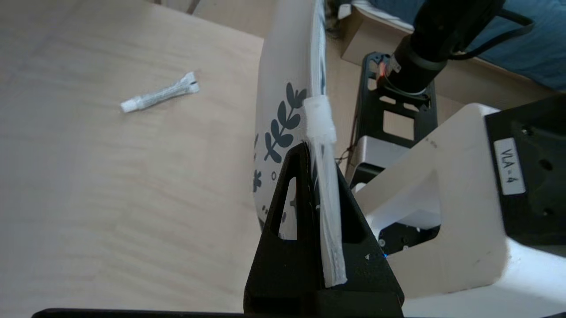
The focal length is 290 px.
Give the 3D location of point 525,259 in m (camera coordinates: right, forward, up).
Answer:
(0.137, 0.161, -0.055)

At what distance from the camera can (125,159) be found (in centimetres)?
24.8

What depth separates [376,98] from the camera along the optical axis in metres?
0.525

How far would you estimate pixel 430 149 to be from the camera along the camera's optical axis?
0.870 feet

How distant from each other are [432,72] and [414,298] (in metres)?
0.388

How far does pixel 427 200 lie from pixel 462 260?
11.7 centimetres

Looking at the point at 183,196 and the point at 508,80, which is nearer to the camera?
the point at 183,196

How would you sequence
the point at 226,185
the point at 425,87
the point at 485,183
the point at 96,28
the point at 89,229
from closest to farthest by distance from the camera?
the point at 485,183 < the point at 89,229 < the point at 226,185 < the point at 96,28 < the point at 425,87

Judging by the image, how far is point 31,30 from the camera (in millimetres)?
279

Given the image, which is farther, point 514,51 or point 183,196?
point 514,51

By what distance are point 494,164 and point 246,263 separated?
196 mm

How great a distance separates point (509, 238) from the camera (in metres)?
0.164

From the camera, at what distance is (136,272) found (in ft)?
0.695

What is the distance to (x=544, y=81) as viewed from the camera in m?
1.329

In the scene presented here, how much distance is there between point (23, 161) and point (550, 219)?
360mm

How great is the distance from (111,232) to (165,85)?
0.152 metres

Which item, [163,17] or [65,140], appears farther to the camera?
[163,17]

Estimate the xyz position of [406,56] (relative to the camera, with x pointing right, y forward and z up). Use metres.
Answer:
(0.206, 0.478, 0.178)

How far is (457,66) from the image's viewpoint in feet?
4.580

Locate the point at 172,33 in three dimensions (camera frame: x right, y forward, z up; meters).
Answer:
(-0.125, 0.322, 0.145)

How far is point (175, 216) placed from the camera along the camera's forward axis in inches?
9.35

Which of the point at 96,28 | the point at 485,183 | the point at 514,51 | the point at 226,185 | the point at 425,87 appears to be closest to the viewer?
the point at 485,183

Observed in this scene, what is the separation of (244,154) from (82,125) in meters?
0.145
